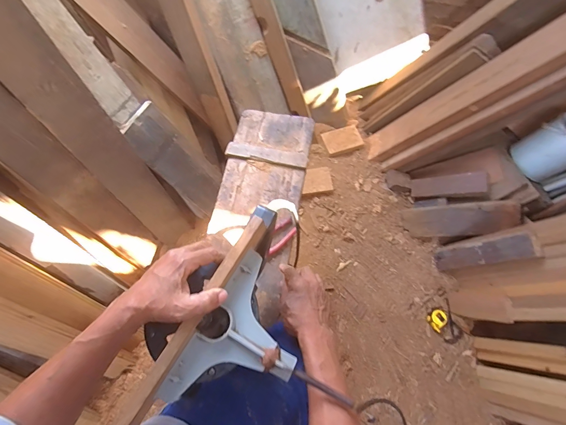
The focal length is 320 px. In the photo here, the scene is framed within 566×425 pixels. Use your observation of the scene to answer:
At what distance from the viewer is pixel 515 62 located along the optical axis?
36.27 inches

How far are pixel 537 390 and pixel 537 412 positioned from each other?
60 millimetres

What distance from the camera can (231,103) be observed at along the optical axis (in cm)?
104.1

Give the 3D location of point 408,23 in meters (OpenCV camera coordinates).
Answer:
(0.468, -0.708, 1.180)

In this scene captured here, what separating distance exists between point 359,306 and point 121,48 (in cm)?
115.7

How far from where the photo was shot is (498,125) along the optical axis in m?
1.019

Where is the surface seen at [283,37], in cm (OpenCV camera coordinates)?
(0.1, -60.0, 108.3)

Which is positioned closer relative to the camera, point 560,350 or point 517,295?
point 560,350

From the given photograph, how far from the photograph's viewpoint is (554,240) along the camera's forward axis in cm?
91.6

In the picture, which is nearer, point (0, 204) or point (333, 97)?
point (0, 204)

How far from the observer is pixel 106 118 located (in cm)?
72.1

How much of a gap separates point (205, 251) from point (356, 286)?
935 millimetres

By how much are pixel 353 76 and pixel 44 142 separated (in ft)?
3.778

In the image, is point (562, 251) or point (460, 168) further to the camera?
point (460, 168)

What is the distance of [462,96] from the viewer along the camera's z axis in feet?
3.432

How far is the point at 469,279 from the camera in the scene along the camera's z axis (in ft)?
3.853

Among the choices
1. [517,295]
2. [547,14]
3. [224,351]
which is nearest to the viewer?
[224,351]

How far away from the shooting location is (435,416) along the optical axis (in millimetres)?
1081

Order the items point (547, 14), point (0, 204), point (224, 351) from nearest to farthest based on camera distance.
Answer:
point (224, 351)
point (0, 204)
point (547, 14)

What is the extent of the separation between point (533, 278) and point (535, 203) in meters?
0.267

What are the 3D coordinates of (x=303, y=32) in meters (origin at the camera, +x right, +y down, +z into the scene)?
(0.073, -0.626, 1.097)

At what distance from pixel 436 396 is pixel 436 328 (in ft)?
0.741

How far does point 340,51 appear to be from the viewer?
1.289 m
